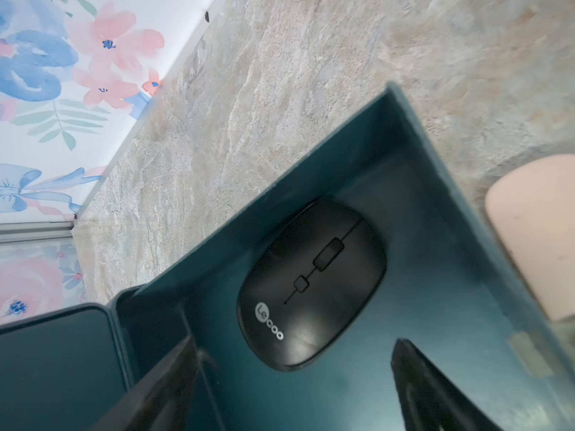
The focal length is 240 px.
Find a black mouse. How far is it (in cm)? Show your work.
Pixel: (311, 282)
Edge pixels: (254, 351), (363, 219)
Size in pixels = sqrt((363 - 254)^2 + (351 - 219)^2) = 171 px
Real size ≈ 9.2 cm
Distance = focal length * real size / size in pixels = 240 * 9.2 / 171 = 12.9 cm
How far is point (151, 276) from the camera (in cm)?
37.2
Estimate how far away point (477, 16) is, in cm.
16.9
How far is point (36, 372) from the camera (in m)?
0.094
